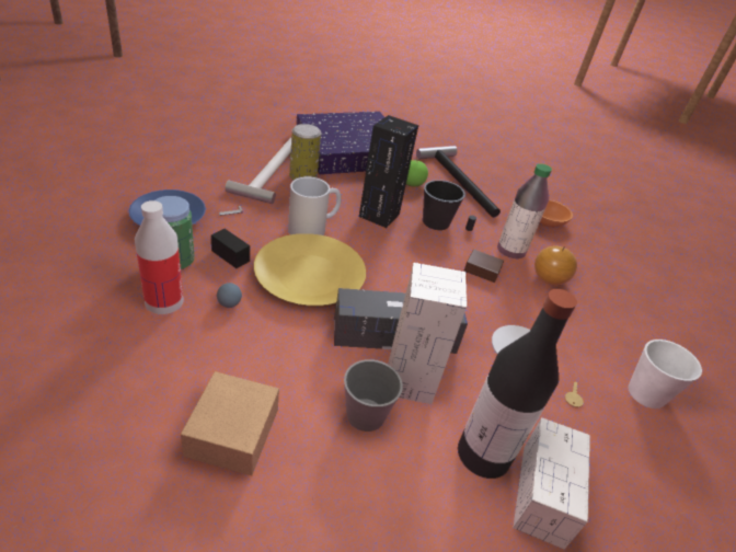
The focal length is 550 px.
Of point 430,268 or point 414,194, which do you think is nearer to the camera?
point 430,268

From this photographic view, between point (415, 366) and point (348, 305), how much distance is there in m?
0.155

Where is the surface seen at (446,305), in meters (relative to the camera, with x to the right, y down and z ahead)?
(0.100, 0.037, 0.711)

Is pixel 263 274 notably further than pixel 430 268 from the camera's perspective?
Yes

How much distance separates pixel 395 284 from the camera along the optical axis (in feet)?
3.431

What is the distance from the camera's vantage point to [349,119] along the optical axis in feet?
4.765

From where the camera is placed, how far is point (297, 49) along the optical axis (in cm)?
198.7

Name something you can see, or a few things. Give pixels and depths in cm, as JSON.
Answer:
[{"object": "can", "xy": [305, 151], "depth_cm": 122.2}, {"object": "bottle", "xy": [158, 261], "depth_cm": 82.6}, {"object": "cup", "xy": [370, 390], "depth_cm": 81.5}]

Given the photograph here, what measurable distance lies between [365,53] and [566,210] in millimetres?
1125

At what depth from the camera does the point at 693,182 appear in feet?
5.141

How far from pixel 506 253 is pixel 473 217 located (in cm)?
11.0

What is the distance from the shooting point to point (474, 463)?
2.457 ft

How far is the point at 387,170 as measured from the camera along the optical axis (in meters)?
1.106

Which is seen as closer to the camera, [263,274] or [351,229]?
[263,274]

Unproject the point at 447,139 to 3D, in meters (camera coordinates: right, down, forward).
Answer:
(0.224, -0.388, 1.568)

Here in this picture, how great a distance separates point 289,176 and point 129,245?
0.423 meters

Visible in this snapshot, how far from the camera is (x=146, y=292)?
2.866 ft

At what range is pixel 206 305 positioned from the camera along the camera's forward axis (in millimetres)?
929
